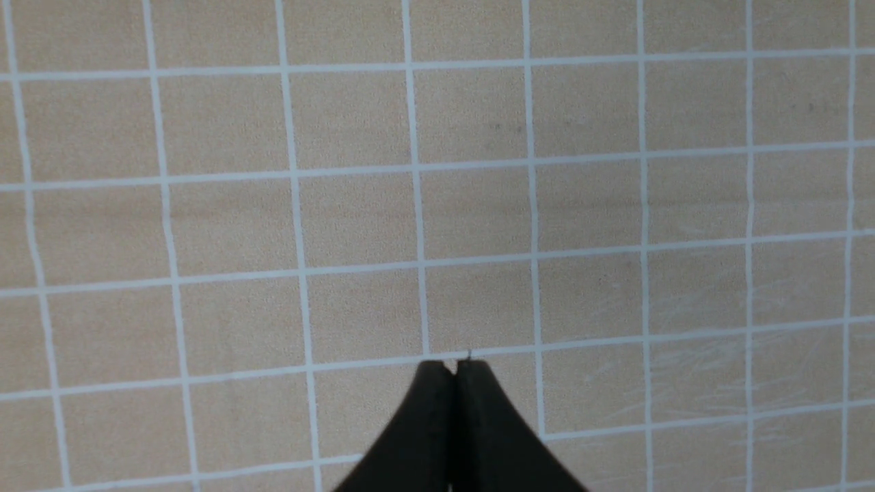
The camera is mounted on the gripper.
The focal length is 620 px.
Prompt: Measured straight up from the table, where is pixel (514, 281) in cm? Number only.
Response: 0.0

